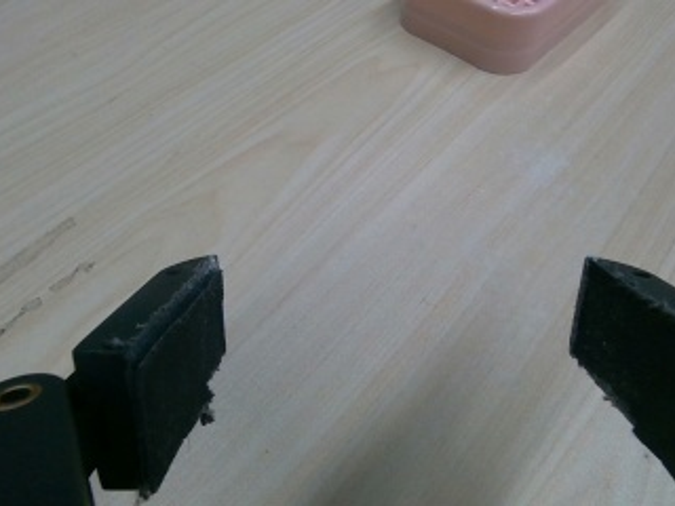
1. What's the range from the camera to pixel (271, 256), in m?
approximately 0.195 m
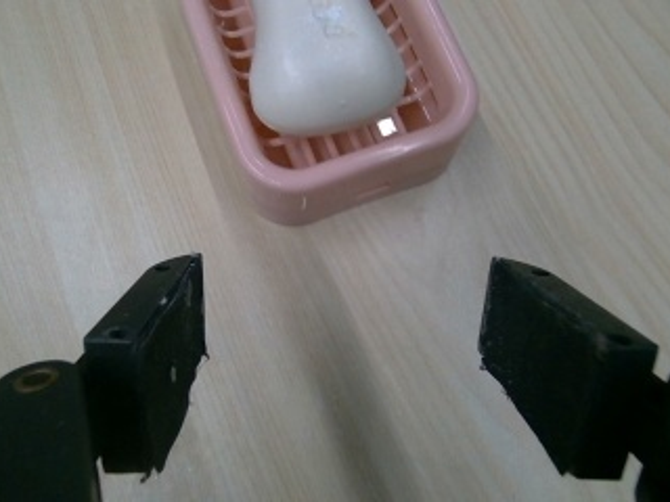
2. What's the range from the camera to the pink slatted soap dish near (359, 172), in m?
approximately 0.147 m
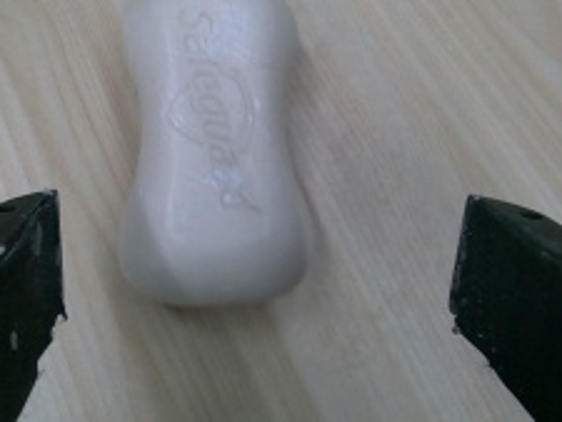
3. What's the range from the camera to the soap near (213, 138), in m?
approximately 0.138 m
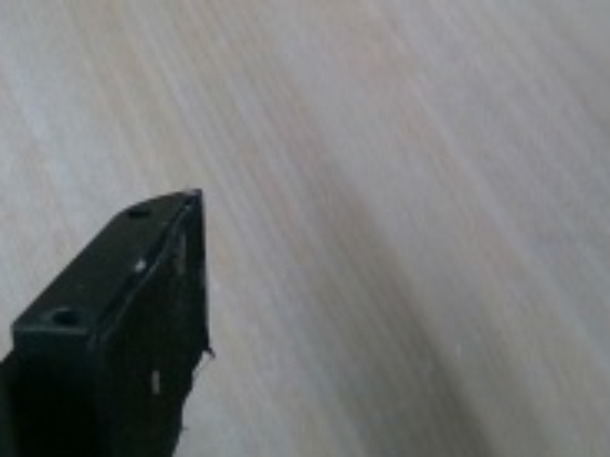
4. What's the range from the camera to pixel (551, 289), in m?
approximately 0.150 m
